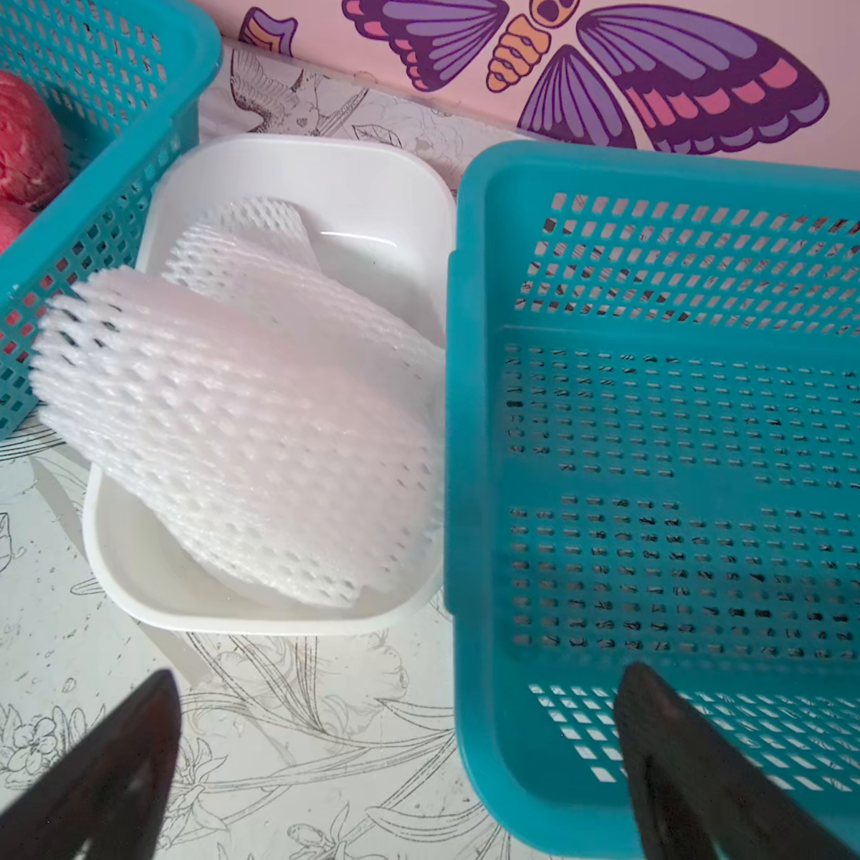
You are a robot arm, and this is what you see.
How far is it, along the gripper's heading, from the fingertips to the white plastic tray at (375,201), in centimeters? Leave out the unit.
26.3
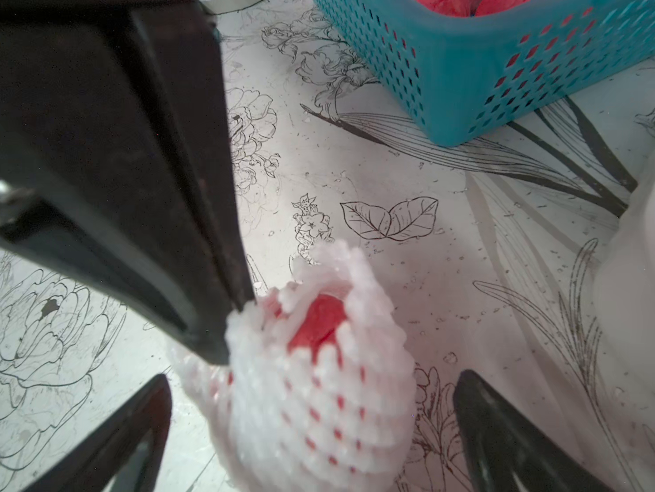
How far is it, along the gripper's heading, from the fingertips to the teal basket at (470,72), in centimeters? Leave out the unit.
10.0
